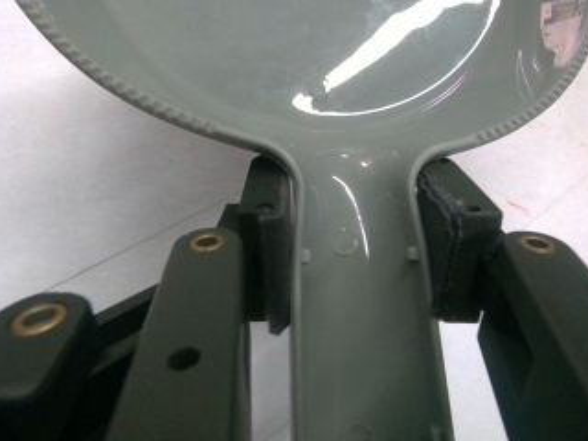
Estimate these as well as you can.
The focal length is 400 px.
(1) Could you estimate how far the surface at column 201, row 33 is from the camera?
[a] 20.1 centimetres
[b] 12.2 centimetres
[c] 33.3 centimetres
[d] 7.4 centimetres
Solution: b
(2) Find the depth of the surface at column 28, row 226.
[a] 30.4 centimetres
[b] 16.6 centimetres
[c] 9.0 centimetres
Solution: b
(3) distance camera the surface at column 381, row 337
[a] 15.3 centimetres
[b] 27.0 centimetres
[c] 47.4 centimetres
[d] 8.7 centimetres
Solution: d
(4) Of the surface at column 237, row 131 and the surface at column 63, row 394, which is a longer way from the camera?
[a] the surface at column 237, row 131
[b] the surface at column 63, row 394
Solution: a
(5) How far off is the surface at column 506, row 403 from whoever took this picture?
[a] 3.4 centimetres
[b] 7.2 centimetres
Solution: b
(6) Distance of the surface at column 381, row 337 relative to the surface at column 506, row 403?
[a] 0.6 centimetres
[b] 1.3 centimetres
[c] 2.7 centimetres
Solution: c
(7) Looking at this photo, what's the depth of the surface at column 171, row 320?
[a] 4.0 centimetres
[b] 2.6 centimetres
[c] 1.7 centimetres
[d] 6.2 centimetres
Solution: d
